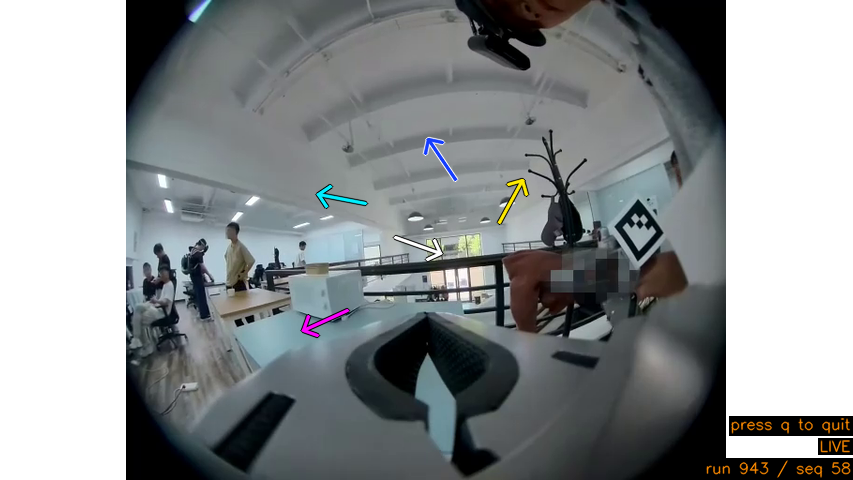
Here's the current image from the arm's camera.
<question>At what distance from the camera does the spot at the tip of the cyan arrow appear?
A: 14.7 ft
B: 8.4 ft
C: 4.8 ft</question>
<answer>B</answer>
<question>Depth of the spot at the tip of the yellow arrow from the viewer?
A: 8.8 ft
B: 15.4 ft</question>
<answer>B</answer>
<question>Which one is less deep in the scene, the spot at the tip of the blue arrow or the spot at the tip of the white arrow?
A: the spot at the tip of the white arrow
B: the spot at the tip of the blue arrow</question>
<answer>B</answer>
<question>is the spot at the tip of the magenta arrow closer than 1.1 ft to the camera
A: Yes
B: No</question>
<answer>B</answer>
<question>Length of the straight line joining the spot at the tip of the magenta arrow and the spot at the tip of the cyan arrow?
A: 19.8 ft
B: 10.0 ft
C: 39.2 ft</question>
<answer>B</answer>
